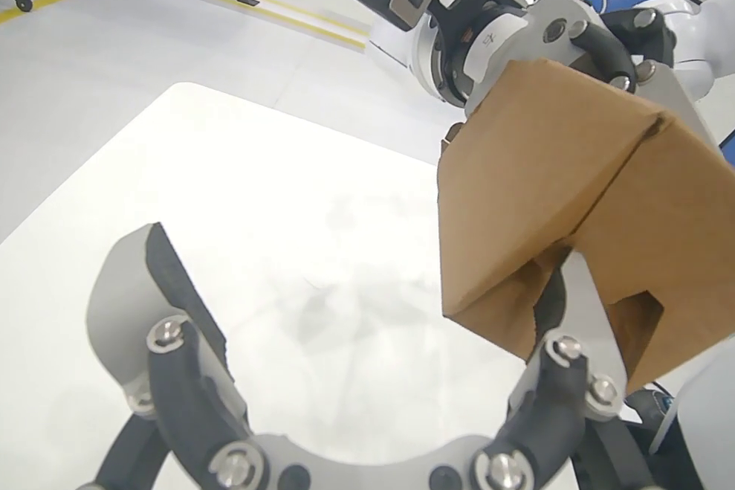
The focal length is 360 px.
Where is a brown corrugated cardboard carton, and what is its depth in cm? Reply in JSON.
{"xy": [562, 160], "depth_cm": 9.8}
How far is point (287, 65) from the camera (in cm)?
216.9
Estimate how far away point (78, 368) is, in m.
0.27
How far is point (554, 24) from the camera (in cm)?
15.7
